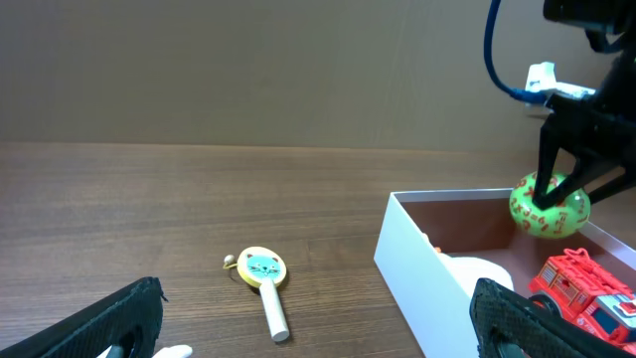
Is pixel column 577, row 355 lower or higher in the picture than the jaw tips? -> lower
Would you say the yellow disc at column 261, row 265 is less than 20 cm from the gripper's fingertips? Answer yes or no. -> no
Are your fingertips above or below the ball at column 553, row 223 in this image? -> below
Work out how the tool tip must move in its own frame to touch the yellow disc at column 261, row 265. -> left by 5.7 cm, down by 14.7 cm, forward by 18.2 cm
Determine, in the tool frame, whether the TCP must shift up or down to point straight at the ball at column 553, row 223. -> down
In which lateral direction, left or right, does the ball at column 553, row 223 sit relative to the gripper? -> right
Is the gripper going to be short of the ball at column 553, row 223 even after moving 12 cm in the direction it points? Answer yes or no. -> yes
